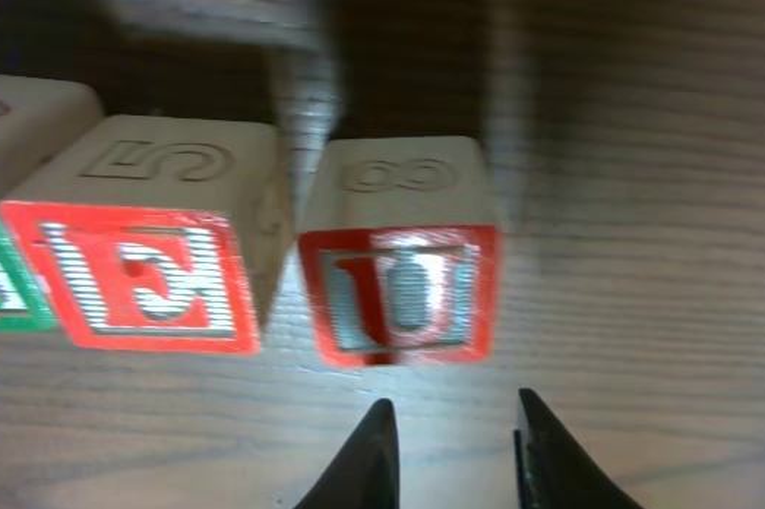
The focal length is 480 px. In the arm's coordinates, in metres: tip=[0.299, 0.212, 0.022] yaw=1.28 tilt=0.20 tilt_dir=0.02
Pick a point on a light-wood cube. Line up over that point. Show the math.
Light-wood cube: at (40, 113)
Where the gripper would land: (435, 322)
Gap right in the picture: about -0.060 m
Gap up in the picture: about 0.059 m
Picture right, in the arm's axes = (cos(yaw), sin(yaw)) = (cos(1.28), sin(1.28)) = (0.287, 0.958)
Picture up, in the arm's axes = (-sin(yaw), cos(yaw)) = (-0.958, 0.287)
Move = gap right * picture right + gap up * picture up = -0.060 * (0.287, 0.958) + 0.059 * (-0.958, 0.287) = (-0.074, -0.041) m
Goal = tip + move = (0.299, 0.212) + (-0.074, -0.041) = (0.225, 0.171) m
Distance to move = sqrt((-0.074)^2 + (-0.041)^2) = 0.085 m
Lined up to begin with (within 0.02 m)? 0.085 >= 0.02, so no
